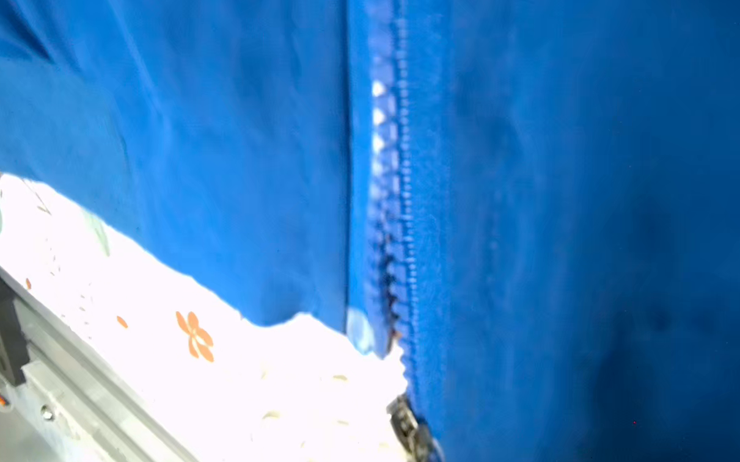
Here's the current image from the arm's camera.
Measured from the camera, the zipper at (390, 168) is 7 centimeters away.
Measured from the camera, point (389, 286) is 8 centimeters away.
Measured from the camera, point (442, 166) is 6 centimeters away.
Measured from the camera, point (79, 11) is 10 centimeters away.
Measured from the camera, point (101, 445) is 23 centimeters away.
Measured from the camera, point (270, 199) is 8 centimeters away.
